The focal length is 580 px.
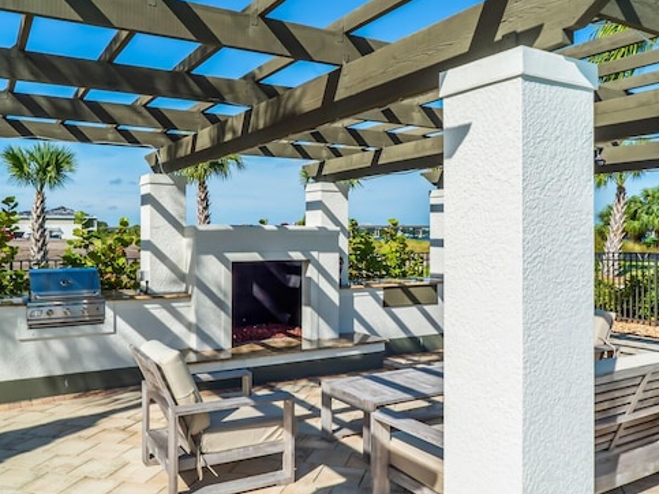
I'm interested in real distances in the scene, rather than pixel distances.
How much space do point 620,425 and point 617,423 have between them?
0.09 metres

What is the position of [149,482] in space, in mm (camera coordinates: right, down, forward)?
(-1404, 1832, 4475)

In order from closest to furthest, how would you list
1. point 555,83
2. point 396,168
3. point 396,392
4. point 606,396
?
point 555,83
point 606,396
point 396,392
point 396,168

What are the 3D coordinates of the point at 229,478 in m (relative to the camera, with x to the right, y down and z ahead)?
(-0.80, 1.85, 4.60)

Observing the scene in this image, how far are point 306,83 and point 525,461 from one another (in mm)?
3608

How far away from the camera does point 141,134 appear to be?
819cm

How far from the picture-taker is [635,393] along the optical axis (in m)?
3.95

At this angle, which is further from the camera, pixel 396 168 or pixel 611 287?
pixel 611 287

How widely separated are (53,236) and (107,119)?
13415 mm

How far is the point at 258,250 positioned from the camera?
7.77 m

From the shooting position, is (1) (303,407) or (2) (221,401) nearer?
(2) (221,401)

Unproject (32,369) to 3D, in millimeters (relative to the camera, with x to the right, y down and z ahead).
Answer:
(-3489, 1431, 6699)

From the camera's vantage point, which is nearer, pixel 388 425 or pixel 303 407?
pixel 388 425

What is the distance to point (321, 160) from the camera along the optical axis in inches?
396

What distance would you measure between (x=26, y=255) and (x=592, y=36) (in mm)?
16317

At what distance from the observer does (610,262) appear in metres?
13.8

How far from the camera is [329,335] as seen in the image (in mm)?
8351

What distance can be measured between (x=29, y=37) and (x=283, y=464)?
3887 mm

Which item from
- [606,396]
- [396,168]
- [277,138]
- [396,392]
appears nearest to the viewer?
[606,396]

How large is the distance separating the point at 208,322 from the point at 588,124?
228 inches

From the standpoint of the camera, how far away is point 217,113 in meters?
7.31

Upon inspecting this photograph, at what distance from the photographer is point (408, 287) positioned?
962cm

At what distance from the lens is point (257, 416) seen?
457cm
